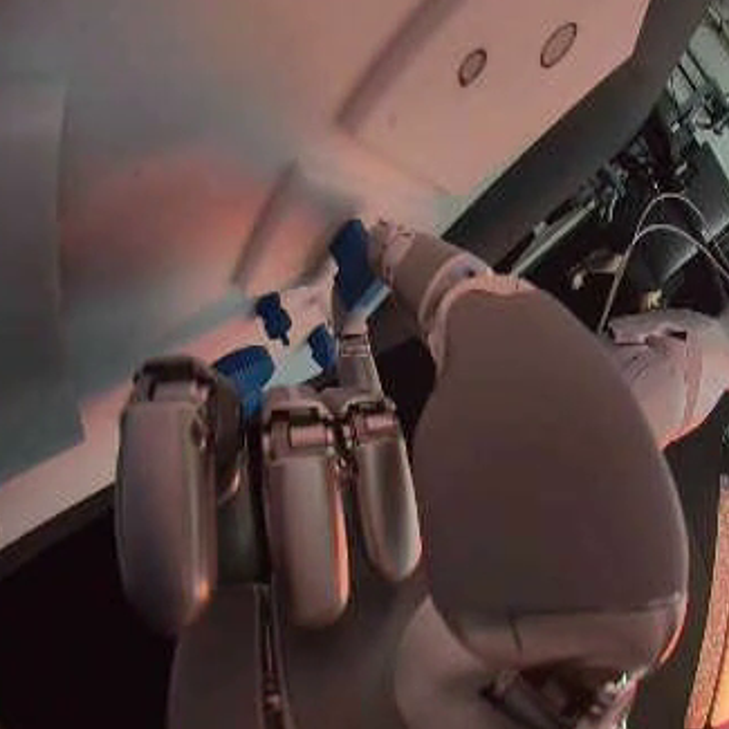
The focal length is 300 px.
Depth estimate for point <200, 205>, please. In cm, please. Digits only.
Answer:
7.9
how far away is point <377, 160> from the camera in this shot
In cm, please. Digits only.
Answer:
10.7
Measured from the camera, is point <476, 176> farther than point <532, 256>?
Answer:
No
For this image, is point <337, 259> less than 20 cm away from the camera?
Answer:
Yes
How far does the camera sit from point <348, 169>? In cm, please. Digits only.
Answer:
10.3
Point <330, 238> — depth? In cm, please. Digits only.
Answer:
13.1
